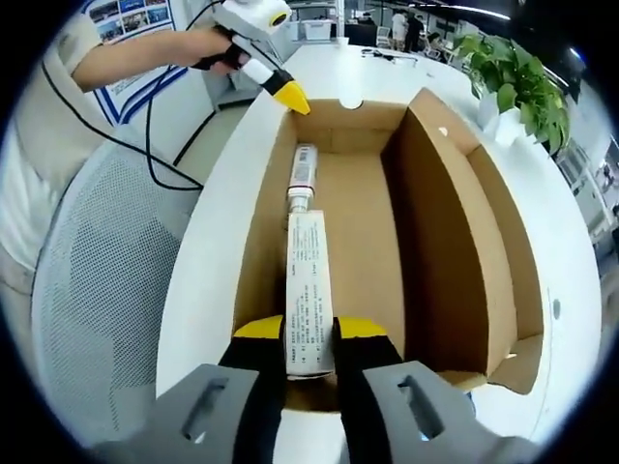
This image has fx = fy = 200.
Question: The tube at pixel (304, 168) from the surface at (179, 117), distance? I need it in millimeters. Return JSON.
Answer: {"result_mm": 1998}

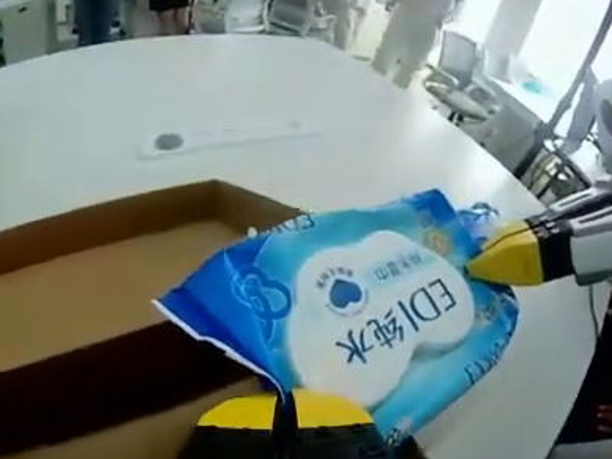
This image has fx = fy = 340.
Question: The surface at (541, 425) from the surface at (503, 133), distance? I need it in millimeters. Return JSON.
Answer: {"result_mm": 2362}

